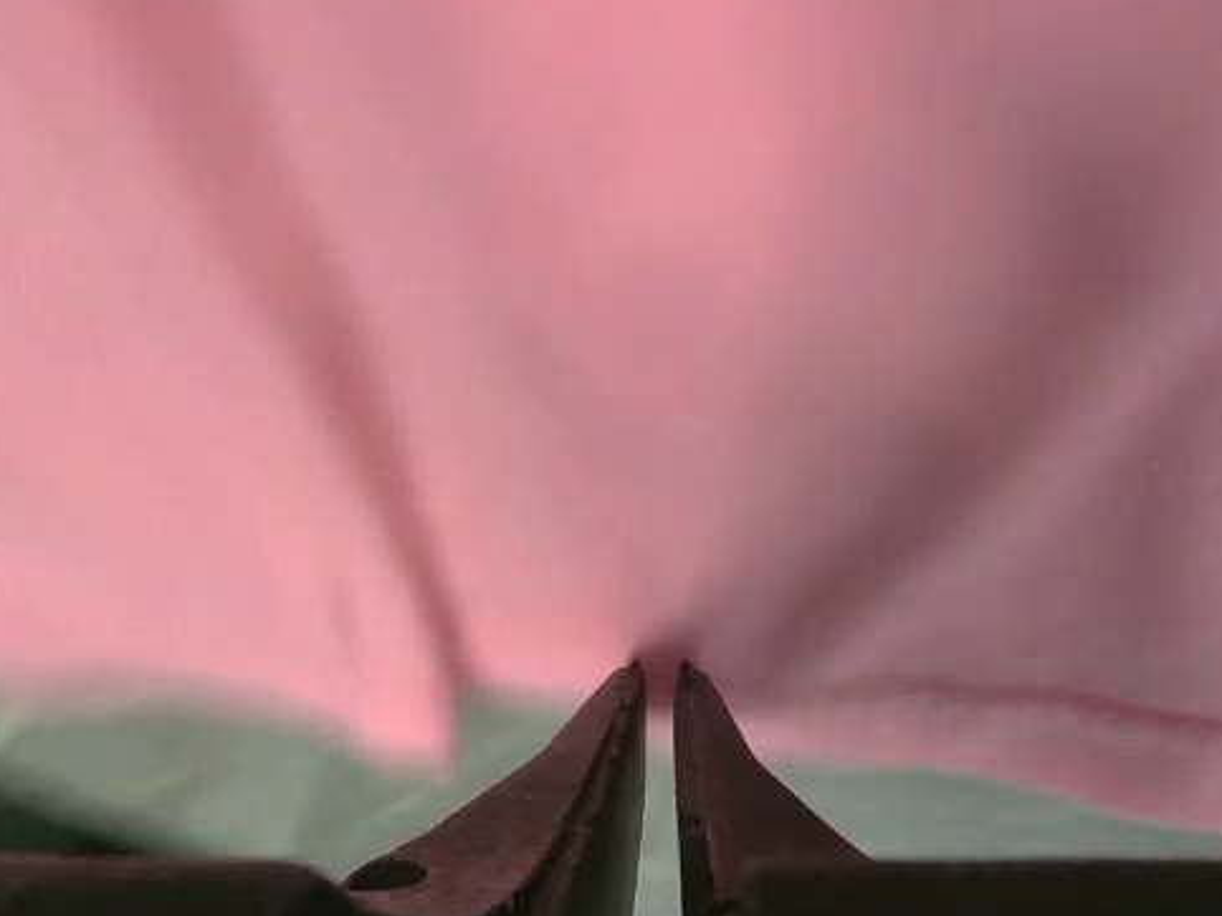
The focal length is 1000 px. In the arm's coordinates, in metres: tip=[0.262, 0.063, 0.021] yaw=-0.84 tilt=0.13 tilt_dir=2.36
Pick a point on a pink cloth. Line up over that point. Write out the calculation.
Pink cloth: pixel (962, 355)
Spot straight below the gripper: (669, 627)
Gap right in the image ≈ 0.034 m
Gap up in the image ≈ 0.057 m
Image right, in the arm's axes = (cos(yaw), sin(yaw)) = (cos(-0.84), sin(-0.84)) = (0.667, -0.745)
Image up, in the arm's axes = (-sin(yaw), cos(yaw)) = (0.745, 0.667)
Move = gap right × image right + gap up × image up = 0.034 × (0.667, -0.745) + 0.057 × (0.745, 0.667) = (0.065, 0.013) m
Target = tip + move = (0.262, 0.063) + (0.065, 0.013) = (0.327, 0.076) m
Distance to move = √(0.065² + 0.013²) = 0.066 m
Lined up before the move (within 0.02 m)? 0.066 ≥ 0.02, so no
